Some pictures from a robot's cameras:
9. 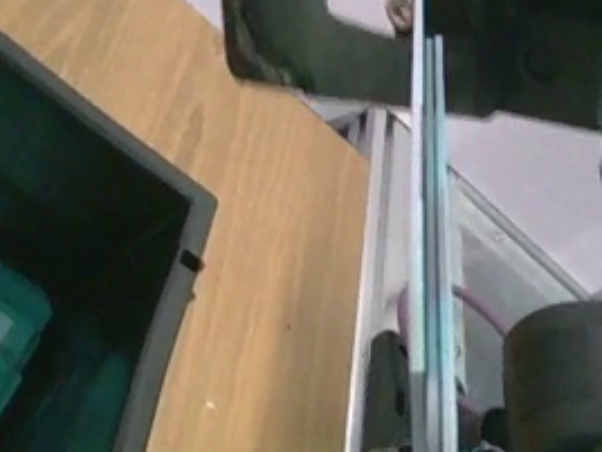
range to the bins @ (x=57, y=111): 28.9 cm.
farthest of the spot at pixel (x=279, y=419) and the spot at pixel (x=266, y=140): The spot at pixel (x=266, y=140).
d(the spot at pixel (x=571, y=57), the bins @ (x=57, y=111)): 18.6 cm.
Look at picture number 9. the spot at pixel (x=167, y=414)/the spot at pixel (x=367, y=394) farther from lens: The spot at pixel (x=367, y=394).
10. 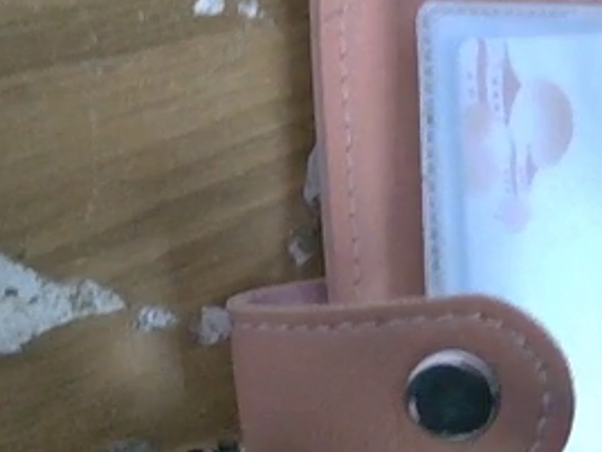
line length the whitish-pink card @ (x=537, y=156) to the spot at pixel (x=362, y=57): 2.9 cm.
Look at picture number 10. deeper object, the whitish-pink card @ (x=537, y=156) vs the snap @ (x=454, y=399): The whitish-pink card.
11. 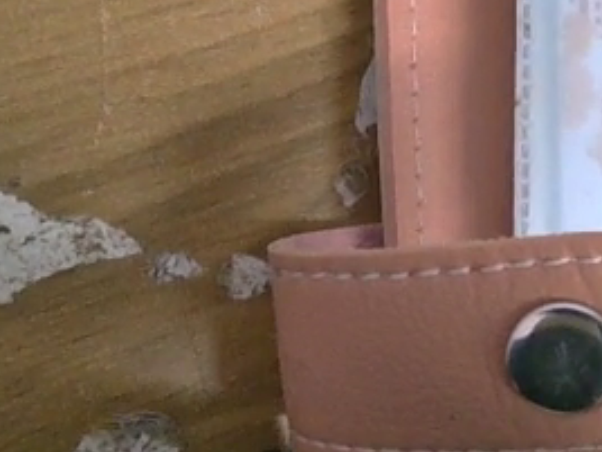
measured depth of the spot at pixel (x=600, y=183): 10.0 cm.
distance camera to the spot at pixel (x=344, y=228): 9.9 cm.
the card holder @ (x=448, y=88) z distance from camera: 9.4 cm.
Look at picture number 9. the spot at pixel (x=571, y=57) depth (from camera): 15.0 cm.
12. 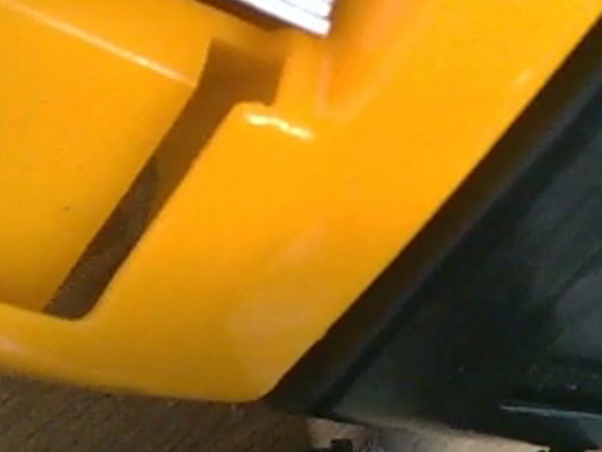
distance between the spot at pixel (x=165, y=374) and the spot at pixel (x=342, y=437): 4.9 cm.
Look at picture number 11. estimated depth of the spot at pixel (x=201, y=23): 9.0 cm.
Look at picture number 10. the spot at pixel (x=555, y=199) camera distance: 12.3 cm.
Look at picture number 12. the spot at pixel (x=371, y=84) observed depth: 4.4 cm.
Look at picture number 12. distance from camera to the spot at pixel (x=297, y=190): 4.8 cm.
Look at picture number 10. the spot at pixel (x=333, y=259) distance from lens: 11.5 cm.
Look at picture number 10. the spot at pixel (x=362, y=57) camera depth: 11.3 cm.
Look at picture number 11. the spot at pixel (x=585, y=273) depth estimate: 7.3 cm.
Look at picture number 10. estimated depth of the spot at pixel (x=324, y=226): 11.6 cm.
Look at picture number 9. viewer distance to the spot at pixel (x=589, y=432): 31.7 cm.
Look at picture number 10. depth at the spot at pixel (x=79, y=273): 10.9 cm.
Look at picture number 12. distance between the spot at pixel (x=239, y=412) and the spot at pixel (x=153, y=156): 5.4 cm.
